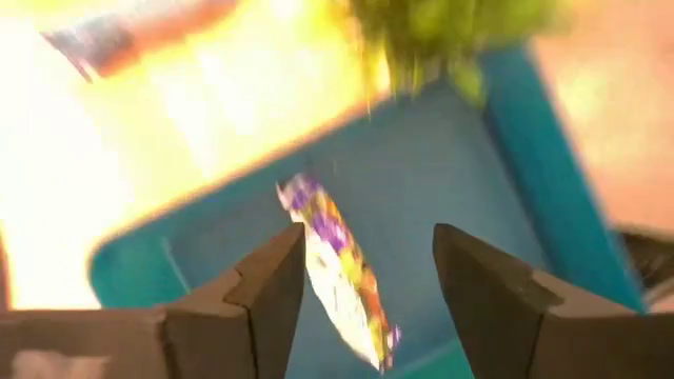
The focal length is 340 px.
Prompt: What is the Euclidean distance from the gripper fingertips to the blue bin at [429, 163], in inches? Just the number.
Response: 5.3

